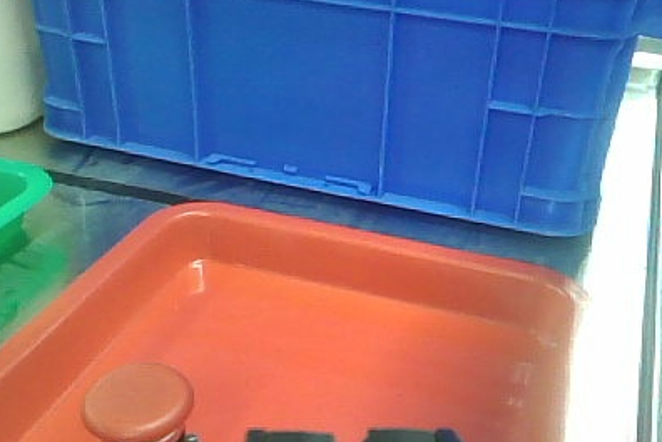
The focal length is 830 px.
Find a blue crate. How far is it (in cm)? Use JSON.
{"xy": [440, 87], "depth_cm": 50.9}
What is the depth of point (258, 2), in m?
0.518
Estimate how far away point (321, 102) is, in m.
0.541
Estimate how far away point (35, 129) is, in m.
0.646
